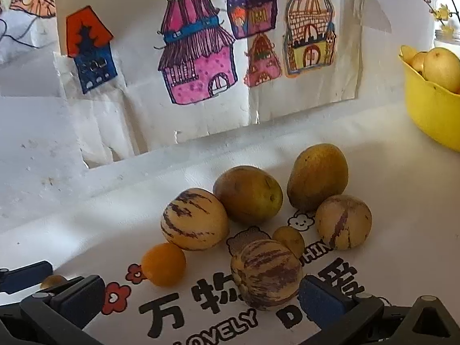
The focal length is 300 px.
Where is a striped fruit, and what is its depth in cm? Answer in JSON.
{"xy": [266, 274], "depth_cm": 18.5}
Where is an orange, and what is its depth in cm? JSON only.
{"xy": [163, 264], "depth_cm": 22.5}
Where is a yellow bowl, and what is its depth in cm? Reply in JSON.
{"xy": [451, 122], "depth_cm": 26.8}
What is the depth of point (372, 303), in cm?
7.8
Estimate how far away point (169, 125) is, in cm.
30.0
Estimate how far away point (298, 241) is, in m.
0.23
